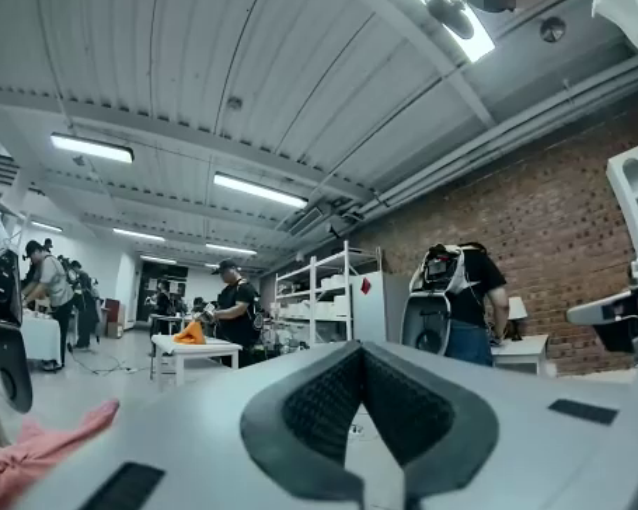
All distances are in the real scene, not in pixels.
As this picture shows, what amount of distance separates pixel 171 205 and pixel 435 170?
4.247 m

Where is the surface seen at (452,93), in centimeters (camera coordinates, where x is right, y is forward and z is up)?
(116.9, 137.8, 149.1)

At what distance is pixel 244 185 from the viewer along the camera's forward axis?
2480 mm

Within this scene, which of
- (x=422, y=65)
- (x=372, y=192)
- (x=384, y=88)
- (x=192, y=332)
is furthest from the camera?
(x=372, y=192)

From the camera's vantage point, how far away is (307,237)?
4.783 meters

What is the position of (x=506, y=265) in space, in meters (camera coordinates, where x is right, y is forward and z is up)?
(1.755, 1.539, -0.134)

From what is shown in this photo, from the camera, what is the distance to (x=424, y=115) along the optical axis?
5.569 feet

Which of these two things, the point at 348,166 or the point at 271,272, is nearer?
the point at 348,166

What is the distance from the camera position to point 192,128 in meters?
2.009

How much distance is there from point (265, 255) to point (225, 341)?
3.607 m

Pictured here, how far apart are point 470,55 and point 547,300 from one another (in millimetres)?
2015

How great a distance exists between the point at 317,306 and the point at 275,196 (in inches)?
68.87

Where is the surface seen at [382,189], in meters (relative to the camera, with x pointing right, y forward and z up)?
(0.979, 3.139, 1.031)

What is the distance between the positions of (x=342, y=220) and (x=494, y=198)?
91.03 inches

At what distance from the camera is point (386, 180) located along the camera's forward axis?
2883mm

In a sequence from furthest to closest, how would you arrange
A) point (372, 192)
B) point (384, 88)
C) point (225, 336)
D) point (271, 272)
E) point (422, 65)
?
point (271, 272)
point (372, 192)
point (225, 336)
point (384, 88)
point (422, 65)

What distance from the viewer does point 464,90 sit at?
1163mm

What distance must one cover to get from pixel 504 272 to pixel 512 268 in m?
0.092

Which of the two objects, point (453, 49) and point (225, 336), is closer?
point (453, 49)

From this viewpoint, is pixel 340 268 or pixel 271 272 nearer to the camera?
pixel 340 268

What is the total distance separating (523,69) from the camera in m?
0.908

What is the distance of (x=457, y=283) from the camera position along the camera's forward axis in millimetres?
1106

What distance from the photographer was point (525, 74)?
3.110 ft
